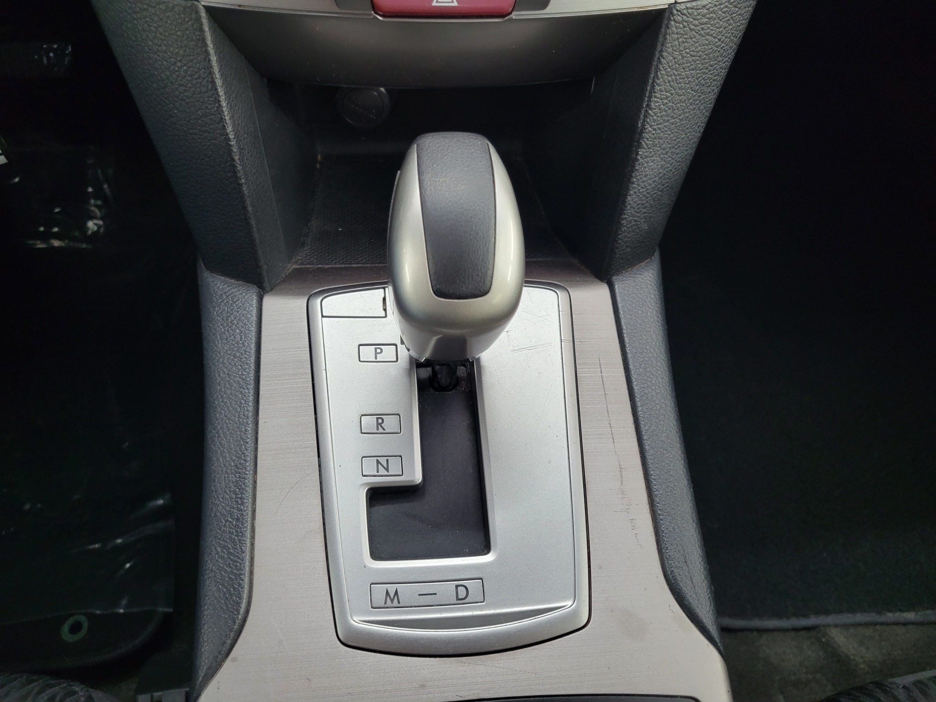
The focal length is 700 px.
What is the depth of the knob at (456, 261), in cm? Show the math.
Edges: (453, 131), (452, 362)
Actual size ≈ 9.8 cm
Size in pixels = √((453 - 452)² + (362 - 131)²) = 231 px
Depth = focal length · actual size / size in pixels = 700 · 9.8 / 231 = 29.7 cm
